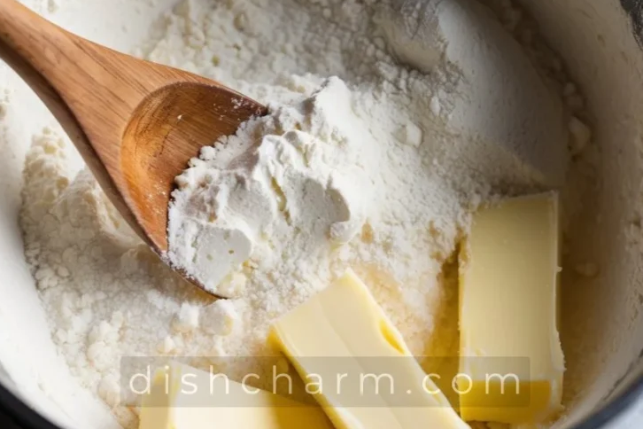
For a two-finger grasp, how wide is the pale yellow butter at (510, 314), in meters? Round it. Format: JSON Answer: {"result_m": 0.03}
